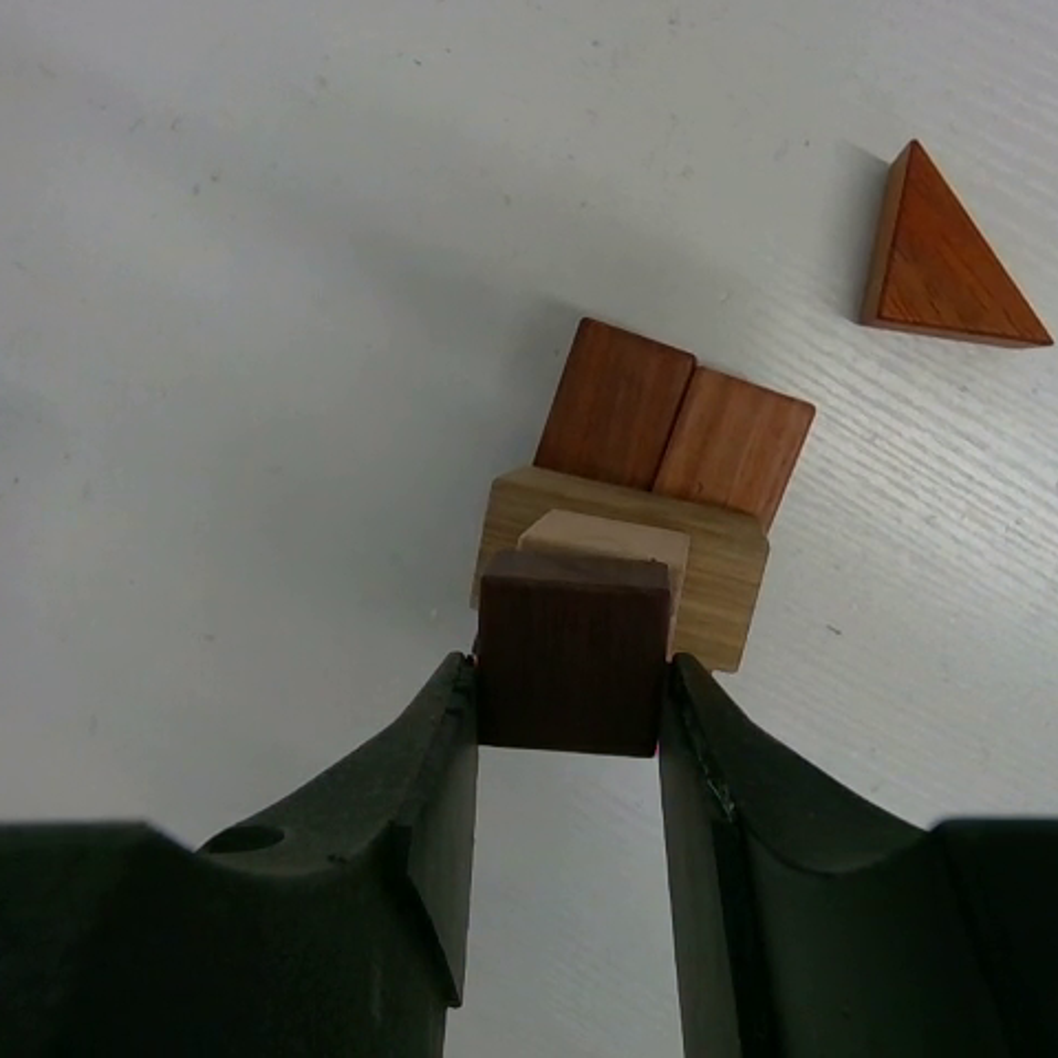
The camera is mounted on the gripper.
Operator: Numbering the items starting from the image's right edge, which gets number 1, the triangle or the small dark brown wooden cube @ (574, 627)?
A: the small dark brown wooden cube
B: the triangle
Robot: B
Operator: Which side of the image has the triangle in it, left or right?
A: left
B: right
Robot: B
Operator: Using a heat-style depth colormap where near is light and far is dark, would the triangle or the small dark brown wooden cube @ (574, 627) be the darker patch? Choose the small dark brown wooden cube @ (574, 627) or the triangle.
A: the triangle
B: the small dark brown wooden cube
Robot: A
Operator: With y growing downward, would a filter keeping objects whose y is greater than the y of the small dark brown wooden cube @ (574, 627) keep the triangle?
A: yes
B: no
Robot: B
